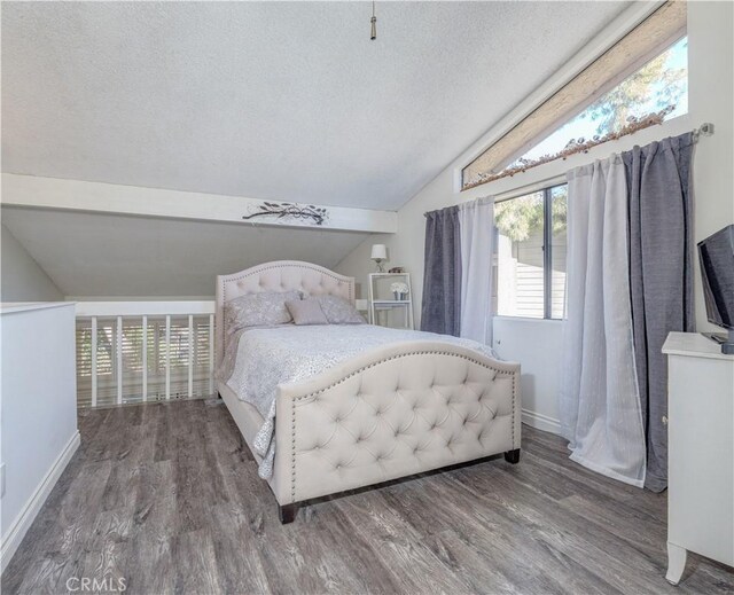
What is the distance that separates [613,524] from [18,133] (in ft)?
14.0

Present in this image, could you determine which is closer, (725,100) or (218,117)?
(725,100)

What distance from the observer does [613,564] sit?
1483 mm

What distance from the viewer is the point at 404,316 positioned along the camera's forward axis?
467 centimetres

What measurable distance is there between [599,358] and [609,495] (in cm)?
80

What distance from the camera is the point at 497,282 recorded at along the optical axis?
11.4ft

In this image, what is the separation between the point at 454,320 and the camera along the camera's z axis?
147 inches

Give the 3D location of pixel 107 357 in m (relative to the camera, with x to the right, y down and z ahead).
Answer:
(-3.13, 0.72, 4.74)

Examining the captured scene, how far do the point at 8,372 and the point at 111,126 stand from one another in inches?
79.4

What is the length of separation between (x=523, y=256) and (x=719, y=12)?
1.74 m

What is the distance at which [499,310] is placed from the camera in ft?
11.3

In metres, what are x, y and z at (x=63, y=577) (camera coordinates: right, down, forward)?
(-1.06, 0.98, 1.37)

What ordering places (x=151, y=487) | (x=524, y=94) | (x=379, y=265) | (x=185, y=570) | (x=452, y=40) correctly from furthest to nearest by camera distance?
(x=379, y=265) → (x=524, y=94) → (x=452, y=40) → (x=151, y=487) → (x=185, y=570)

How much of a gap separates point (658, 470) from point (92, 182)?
455 cm

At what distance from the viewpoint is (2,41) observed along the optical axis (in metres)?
2.11

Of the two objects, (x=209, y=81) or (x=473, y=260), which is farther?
(x=473, y=260)

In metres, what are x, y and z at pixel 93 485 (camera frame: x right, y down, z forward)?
(-1.42, 0.98, 2.04)

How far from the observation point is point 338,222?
4.47 metres

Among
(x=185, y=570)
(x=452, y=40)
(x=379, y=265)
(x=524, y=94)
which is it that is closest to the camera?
(x=185, y=570)

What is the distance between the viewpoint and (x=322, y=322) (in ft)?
11.8

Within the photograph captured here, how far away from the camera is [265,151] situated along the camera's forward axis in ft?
10.9

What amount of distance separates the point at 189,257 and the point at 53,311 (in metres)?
2.54
